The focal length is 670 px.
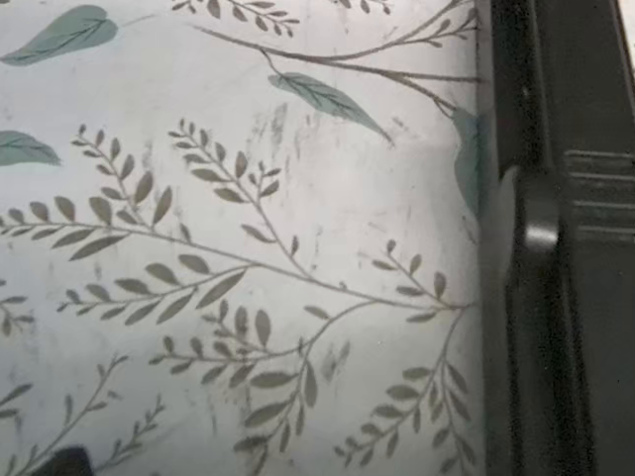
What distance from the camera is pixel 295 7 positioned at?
0.669 feet

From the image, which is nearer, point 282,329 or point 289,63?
point 282,329

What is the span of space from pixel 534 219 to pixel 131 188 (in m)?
0.10

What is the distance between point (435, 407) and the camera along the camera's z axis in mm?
148

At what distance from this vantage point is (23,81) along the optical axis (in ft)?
0.65

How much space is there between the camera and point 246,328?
16.0 centimetres

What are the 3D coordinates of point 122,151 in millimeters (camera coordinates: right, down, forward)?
(-50, -23, 184)

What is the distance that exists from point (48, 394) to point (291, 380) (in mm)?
50

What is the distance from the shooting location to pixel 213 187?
0.18 metres

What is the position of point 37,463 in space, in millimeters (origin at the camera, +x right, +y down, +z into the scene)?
(-53, 39, 152)

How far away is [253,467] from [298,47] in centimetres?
10.6

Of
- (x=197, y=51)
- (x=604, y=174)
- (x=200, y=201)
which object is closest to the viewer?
(x=604, y=174)

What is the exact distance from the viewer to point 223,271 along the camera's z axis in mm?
166

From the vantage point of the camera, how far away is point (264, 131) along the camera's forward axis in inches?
7.23

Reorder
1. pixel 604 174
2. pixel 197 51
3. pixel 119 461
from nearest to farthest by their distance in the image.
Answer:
pixel 604 174 < pixel 119 461 < pixel 197 51

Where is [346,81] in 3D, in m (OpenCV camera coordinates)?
(0.009, -0.043, 0.189)

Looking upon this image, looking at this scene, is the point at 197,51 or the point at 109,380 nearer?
the point at 109,380

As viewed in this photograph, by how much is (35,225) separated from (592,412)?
134 mm

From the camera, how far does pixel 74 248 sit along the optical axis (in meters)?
0.17

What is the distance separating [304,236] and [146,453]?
5.3 centimetres

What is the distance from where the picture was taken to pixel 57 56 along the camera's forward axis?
7.90 inches

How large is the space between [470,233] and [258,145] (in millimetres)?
60
